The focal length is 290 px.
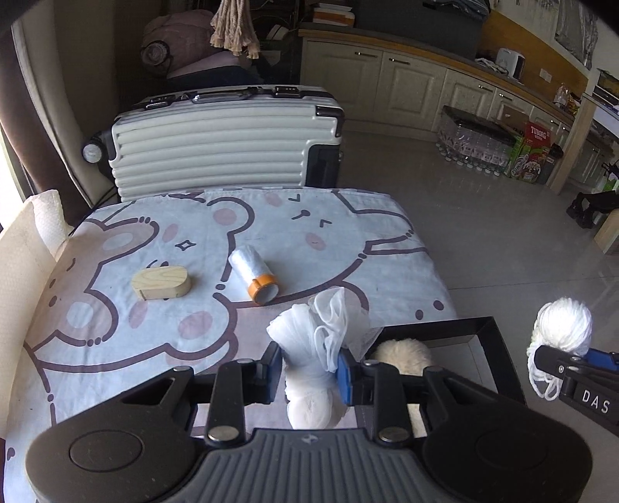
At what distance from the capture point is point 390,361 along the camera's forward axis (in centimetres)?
28.2

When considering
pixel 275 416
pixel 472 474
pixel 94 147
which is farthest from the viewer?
pixel 94 147

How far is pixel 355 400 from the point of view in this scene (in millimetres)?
103

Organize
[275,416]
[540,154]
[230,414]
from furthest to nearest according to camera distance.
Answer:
1. [540,154]
2. [275,416]
3. [230,414]

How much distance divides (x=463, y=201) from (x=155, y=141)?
3.488ft

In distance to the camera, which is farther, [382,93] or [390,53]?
[382,93]

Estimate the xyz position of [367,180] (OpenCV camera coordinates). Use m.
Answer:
(0.213, -0.389, 1.003)

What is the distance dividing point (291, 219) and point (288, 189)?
0.266 feet

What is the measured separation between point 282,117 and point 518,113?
1582mm

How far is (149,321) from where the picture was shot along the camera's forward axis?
0.36 metres

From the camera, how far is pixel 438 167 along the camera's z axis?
116.5 centimetres

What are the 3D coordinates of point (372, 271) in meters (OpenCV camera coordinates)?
(0.100, -0.025, 0.456)

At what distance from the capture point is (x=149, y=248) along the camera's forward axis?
45.2 cm

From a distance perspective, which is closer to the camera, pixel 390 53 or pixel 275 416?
pixel 275 416

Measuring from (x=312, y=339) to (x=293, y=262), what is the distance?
32.3 centimetres

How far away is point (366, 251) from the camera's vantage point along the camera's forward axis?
0.48 m

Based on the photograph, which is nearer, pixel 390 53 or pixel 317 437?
pixel 317 437

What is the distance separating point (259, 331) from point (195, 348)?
0.09 m

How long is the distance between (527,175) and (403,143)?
77.7cm

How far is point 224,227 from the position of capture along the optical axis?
494mm

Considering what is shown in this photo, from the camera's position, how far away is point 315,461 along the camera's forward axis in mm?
54

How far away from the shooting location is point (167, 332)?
357 millimetres

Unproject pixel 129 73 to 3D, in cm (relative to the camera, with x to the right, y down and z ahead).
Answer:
(-48.1, -57.0, 50.4)
